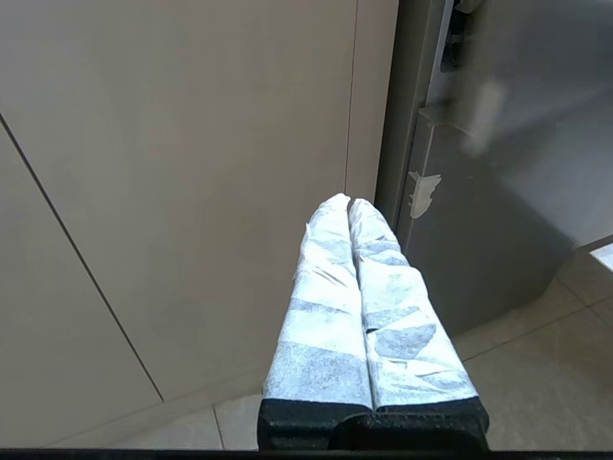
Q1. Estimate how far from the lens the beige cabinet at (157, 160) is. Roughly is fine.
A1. Roughly 56 centimeters

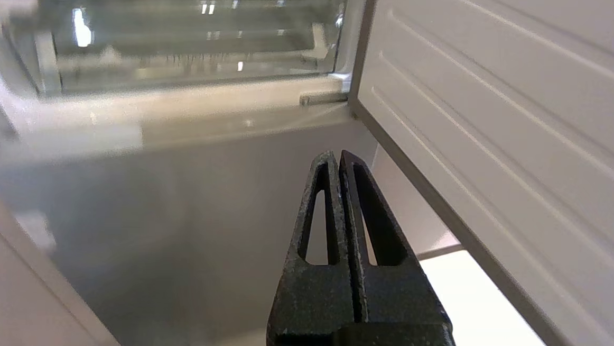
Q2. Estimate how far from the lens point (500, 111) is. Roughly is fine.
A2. Roughly 31 centimeters

